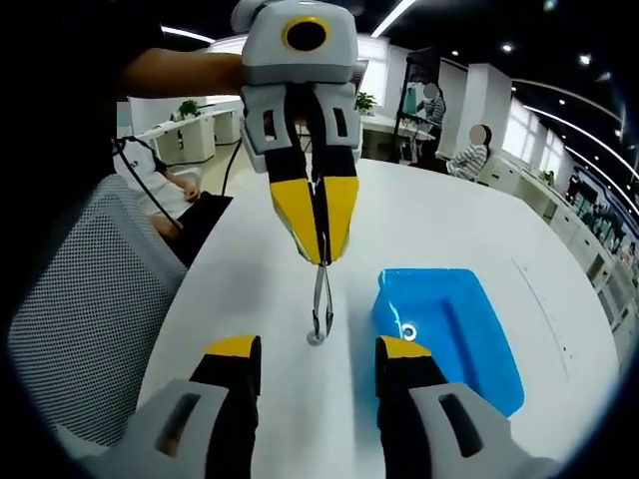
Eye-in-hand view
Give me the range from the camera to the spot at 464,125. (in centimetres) 285.1 cm
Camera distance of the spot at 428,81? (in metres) 1.207 m
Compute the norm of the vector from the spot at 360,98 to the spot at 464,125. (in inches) 88.4 in
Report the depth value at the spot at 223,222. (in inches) 12.5 in
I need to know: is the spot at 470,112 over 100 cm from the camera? Yes
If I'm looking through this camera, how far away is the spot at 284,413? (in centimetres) 12.8 cm
